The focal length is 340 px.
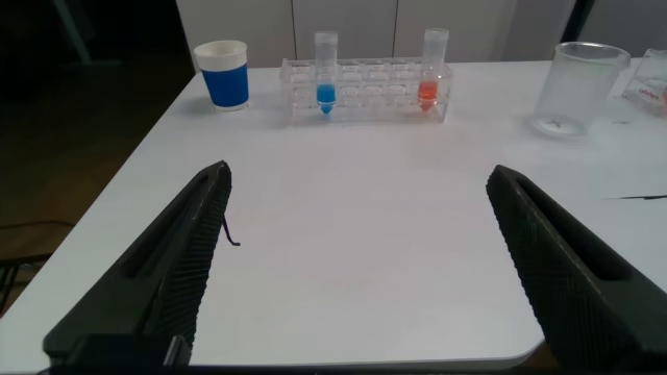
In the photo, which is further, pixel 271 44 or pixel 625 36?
pixel 625 36

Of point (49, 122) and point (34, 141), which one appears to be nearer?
point (34, 141)

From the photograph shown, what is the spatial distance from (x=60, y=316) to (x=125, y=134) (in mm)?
2078

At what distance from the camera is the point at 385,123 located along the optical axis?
1.618 ft

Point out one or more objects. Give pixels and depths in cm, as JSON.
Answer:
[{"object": "blue-pigment tube", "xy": [325, 76], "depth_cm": 47.7}, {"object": "red-pigment tube", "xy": [433, 71], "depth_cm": 47.0}]

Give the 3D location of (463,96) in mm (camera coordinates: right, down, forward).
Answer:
(226, -149, 558)

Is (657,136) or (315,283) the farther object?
(657,136)

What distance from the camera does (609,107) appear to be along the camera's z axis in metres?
0.518

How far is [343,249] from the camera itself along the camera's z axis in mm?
316

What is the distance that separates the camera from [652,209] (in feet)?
1.135

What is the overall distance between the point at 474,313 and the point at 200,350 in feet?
0.691

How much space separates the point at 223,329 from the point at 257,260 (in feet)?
0.220

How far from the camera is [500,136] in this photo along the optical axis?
1.509 ft

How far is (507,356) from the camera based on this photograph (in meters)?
0.237

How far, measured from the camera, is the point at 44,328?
261mm

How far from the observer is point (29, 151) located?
1913mm

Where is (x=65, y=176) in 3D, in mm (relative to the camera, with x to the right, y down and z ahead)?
(-1352, -50, 1721)

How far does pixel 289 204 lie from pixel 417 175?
0.155m
